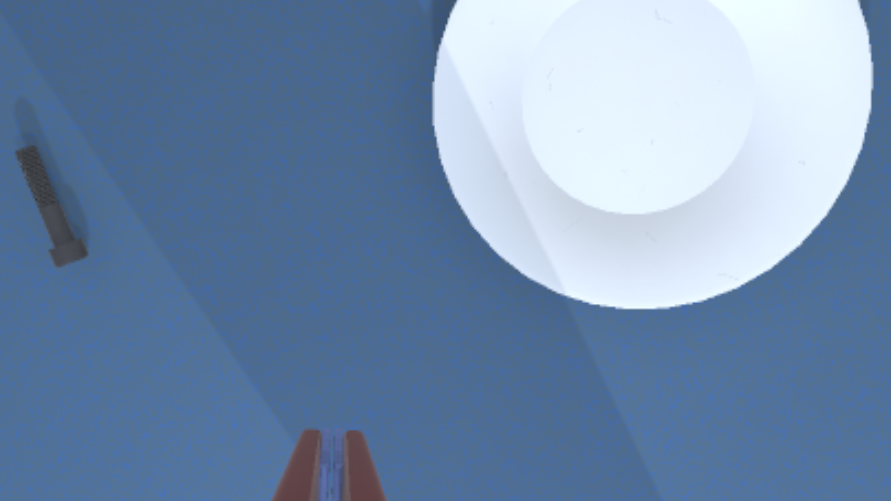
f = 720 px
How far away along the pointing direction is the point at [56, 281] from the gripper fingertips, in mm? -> ~136 mm
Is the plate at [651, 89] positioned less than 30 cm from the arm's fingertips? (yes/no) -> yes
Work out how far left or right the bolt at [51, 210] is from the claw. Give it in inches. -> left by 4.0 in
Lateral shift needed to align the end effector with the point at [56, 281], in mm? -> left by 105 mm
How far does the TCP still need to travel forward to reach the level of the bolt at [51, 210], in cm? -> ~12.5 cm
